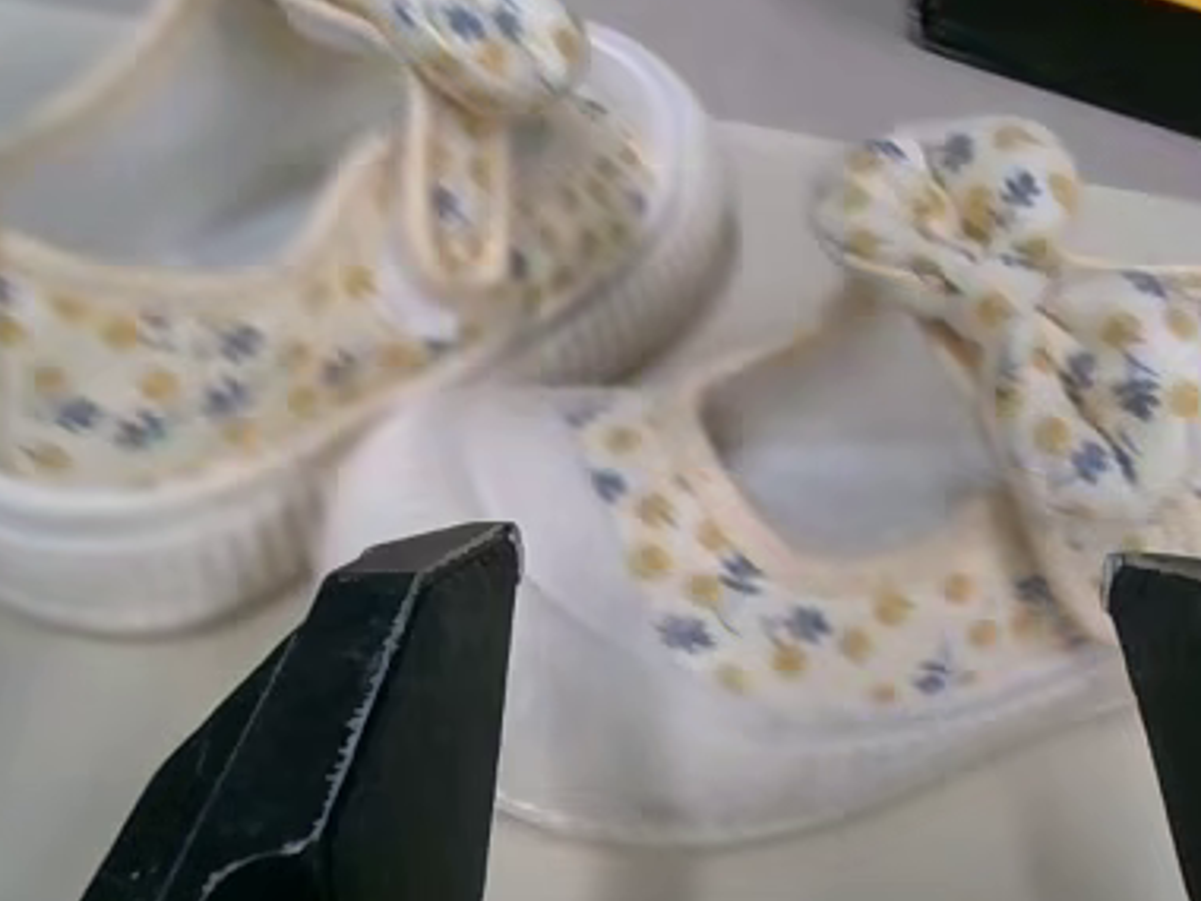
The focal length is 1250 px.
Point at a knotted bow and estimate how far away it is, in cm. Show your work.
Location: (1082, 358)
Endpoints: (978, 396), (1158, 278)
Size in the image = √((1158 − 978)² + (396 − 278)²) = 215 px
True size ≈ 3.1 cm
Distance = focal length × true size / size in the image = 1250 × 3.1 / 215 = 18.0 cm
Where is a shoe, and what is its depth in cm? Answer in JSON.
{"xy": [358, 178], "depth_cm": 19.8}
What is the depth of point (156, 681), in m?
0.183
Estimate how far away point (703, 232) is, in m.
0.259
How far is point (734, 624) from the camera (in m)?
0.185
